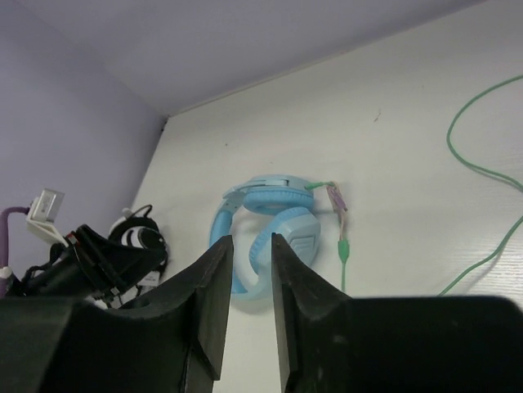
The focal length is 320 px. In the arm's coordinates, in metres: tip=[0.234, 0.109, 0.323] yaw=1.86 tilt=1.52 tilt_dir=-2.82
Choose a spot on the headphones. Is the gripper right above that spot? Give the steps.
Headphones: pixel (279, 196)
Going straight down, the gripper lands at: (417, 349)
Gap right in the image ~ -0.109 m
Gap up in the image ~ 0.201 m
Image right, in the arm's axes = (cos(yaw), sin(yaw)) = (cos(1.86), sin(1.86)) = (-0.285, 0.958)
Image up, in the arm's axes = (-sin(yaw), cos(yaw)) = (-0.958, -0.285)
Move = gap right * image right + gap up * image up = -0.109 * (-0.285, 0.958) + 0.201 * (-0.958, -0.285) = (-0.161, -0.162) m
Goal = tip + move = (0.234, 0.109) + (-0.161, -0.162) = (0.073, -0.053) m
Length of the move = sqrt((-0.161)**2 + (-0.162)**2) = 0.228 m
Lined up (within 0.02 m)? 0.228 >= 0.02, so no
